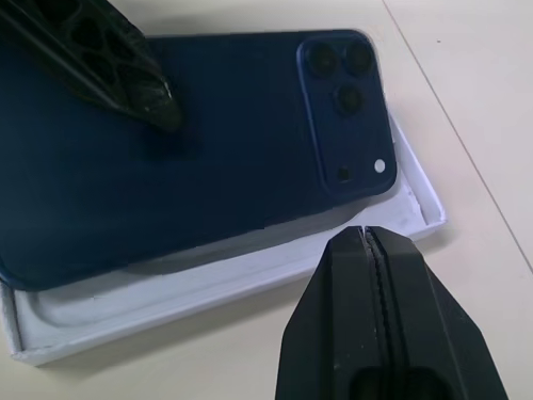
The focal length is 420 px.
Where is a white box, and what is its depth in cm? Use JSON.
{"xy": [221, 275], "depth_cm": 17.2}
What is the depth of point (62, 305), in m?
0.15
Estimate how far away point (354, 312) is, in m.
0.07
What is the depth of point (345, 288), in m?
0.07
